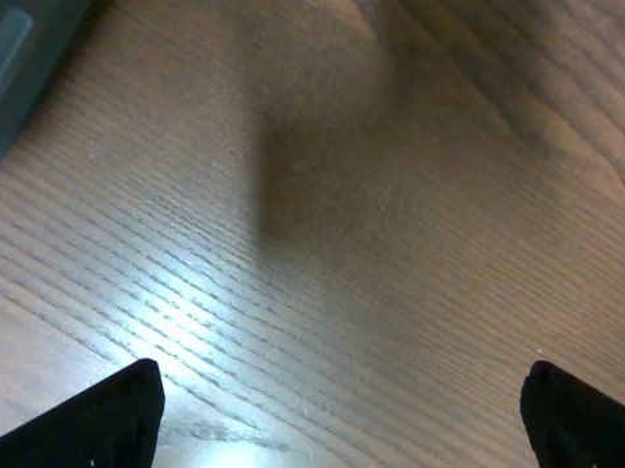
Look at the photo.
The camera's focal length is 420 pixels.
Please compute the straight-line distance between pixel (552, 254) and pixel (513, 420). Report lengths in cm. Format: JSON Answer: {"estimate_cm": 8.8}
Check whether the distance from the camera to pixel (331, 359) is below 9 cm. Format: JSON Answer: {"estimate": false}
Compute the depth of pixel (513, 420) in camera coordinates. Report lengths in cm. Format: JSON Answer: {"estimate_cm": 21.0}
Looking at this photo, what's the depth of pixel (509, 91) (cm)? Format: JSON Answer: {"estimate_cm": 19.0}
